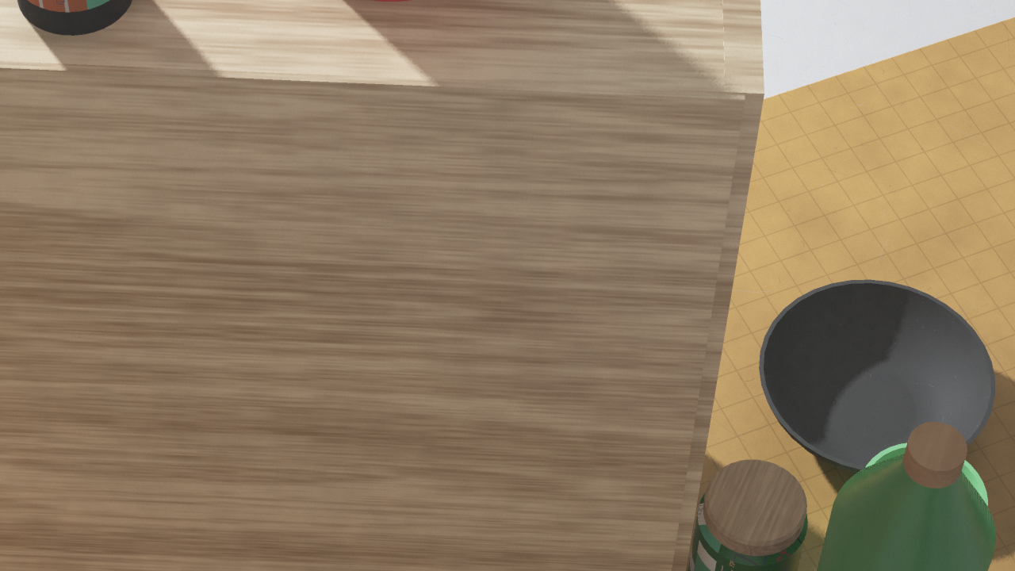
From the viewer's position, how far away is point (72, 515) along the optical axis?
4.510 feet

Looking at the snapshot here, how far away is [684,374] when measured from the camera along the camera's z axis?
1.25 metres

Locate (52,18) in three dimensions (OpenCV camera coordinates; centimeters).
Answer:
(-20.0, -11.8, 108.6)

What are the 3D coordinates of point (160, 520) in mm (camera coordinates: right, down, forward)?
(-194, 131, 1376)

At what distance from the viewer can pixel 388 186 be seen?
3.731ft

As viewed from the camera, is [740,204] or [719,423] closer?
[740,204]

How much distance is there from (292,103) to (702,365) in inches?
10.73

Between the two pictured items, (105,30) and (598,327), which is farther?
(598,327)

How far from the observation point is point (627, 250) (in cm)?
116.9

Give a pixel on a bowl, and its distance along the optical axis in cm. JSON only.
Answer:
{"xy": [872, 369], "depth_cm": 165.3}

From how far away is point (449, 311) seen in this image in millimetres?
1212

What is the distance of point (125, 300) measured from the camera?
3.981ft

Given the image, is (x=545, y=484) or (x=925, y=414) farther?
(x=925, y=414)

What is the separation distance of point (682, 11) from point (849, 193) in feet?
2.17

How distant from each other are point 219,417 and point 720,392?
1.501 feet

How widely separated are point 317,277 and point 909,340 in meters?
0.59

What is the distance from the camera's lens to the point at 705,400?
1271 mm

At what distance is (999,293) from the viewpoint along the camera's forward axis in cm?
170.1
